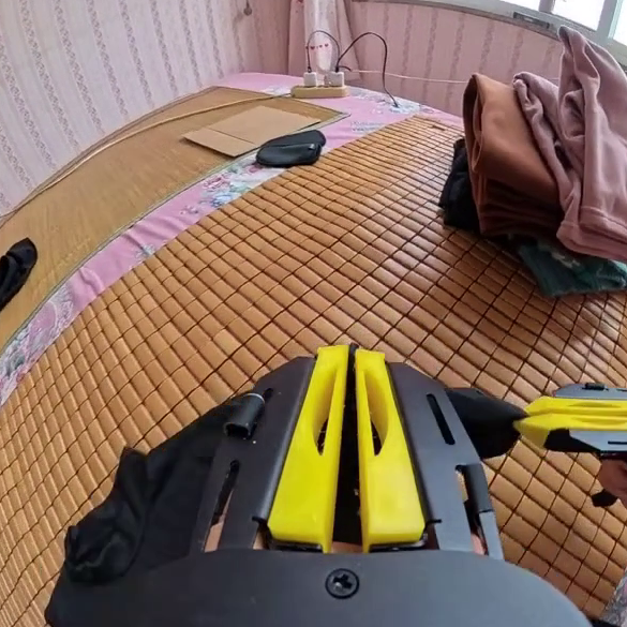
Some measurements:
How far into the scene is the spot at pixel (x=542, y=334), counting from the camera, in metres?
~0.347 metres
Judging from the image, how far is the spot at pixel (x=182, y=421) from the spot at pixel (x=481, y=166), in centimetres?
~48.8 centimetres
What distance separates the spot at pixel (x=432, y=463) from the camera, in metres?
~0.067 metres
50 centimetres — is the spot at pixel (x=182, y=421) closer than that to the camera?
Yep
